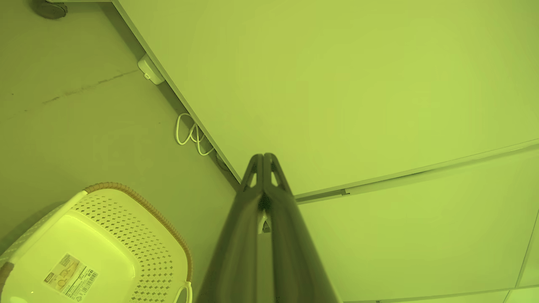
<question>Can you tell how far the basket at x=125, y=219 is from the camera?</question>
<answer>16.6 inches.</answer>
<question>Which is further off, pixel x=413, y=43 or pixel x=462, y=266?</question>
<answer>Pixel x=462, y=266.</answer>
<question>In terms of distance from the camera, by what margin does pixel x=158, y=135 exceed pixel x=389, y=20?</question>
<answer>5.6 inches.</answer>
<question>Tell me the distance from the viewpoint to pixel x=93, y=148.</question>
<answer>19.0 inches.</answer>
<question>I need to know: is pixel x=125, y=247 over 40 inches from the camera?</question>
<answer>No.</answer>
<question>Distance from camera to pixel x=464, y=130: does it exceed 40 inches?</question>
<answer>No.</answer>
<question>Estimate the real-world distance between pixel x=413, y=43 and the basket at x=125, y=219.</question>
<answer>33.1 inches.</answer>
